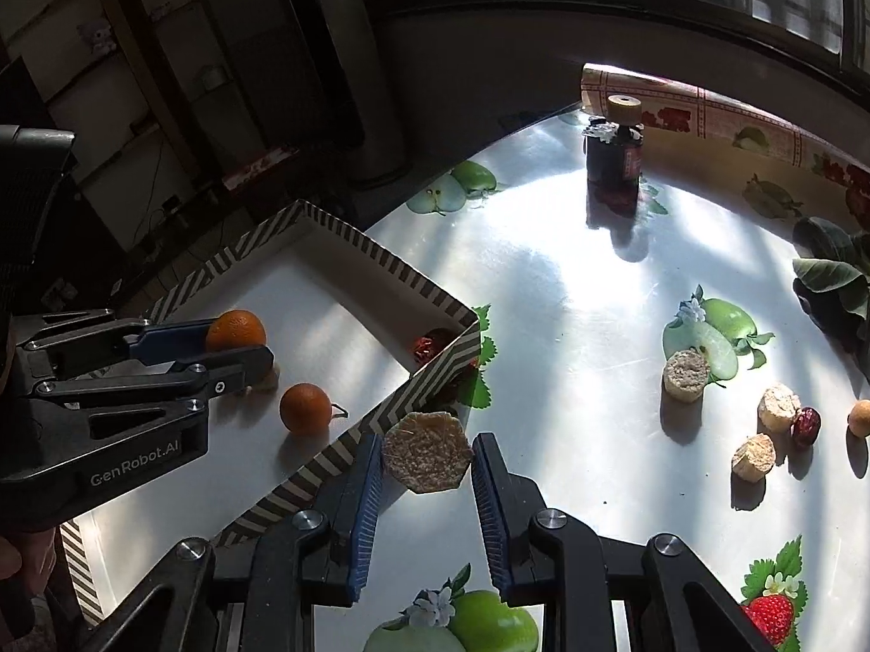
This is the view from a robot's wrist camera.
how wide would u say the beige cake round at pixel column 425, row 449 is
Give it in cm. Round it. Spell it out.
three centimetres
